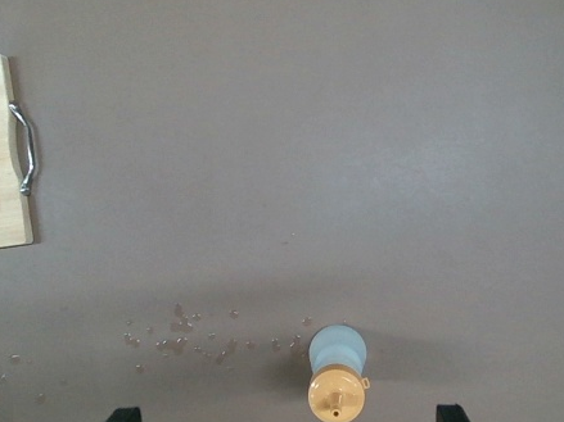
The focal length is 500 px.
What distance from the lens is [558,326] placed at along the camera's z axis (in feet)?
1.900

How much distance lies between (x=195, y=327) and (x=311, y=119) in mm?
299

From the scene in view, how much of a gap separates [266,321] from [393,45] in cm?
37.8

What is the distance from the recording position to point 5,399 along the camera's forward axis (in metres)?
0.664

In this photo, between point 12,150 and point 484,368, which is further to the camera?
point 12,150

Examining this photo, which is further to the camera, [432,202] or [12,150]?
[12,150]

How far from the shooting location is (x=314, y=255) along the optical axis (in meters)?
0.618

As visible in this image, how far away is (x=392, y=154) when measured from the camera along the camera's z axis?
0.608m

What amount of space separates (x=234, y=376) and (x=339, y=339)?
0.501 feet

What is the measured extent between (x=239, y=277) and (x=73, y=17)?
0.392 metres

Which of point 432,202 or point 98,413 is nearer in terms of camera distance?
point 432,202

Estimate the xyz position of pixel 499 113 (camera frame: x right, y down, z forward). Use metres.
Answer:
(0.266, -0.120, 0.593)

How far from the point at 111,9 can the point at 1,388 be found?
0.508m

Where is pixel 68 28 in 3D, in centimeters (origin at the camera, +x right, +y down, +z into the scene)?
(-26.9, -23.1, 66.1)

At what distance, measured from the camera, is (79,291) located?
25.75 inches

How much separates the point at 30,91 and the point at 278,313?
0.424m

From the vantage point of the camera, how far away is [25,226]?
64.8 cm

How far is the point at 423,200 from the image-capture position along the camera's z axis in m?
0.603

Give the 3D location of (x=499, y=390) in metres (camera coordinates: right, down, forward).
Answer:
(0.270, 0.224, 0.587)

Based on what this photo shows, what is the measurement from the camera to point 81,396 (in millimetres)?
651

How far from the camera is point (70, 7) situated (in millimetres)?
662
